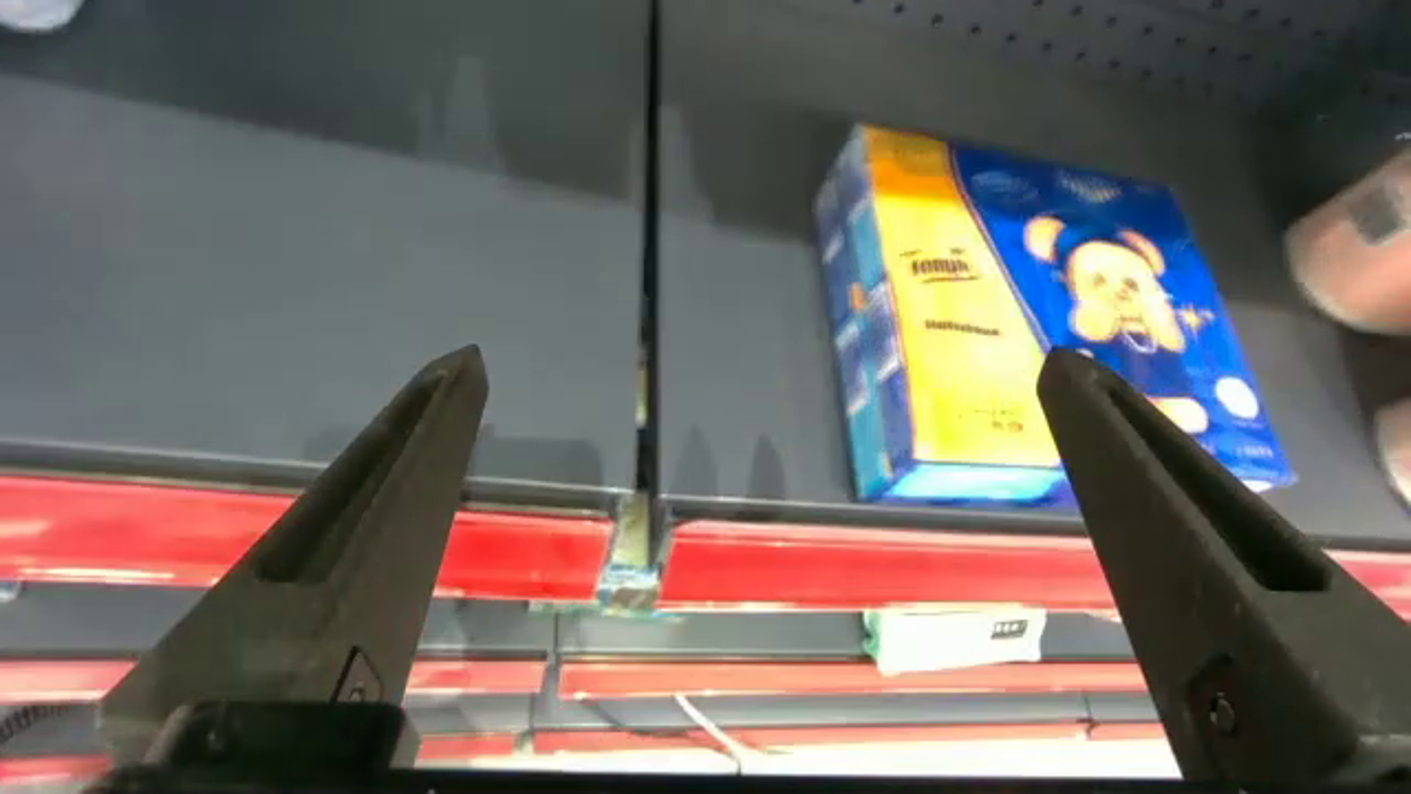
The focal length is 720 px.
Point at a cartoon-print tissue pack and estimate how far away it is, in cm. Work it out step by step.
Location: (1002, 256)
Opposite edges: (829, 321), (1219, 298)
Apparent size = sqrt((1219 - 829)^2 + (321 - 298)^2) = 391 px
Real size ≈ 16.8 cm
Depth = focal length * real size / apparent size = 720 * 16.8 / 391 = 30.9 cm
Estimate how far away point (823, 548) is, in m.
0.273
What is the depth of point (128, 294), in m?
0.232
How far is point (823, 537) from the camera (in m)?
0.271
